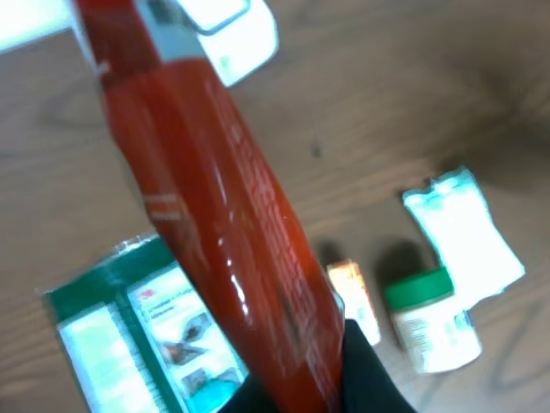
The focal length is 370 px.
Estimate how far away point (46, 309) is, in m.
0.358
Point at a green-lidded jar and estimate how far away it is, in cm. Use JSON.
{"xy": [433, 326], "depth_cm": 32.6}
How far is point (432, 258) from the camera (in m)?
0.408
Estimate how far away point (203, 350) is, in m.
0.352
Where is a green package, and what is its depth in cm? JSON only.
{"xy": [156, 363], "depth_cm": 34.5}
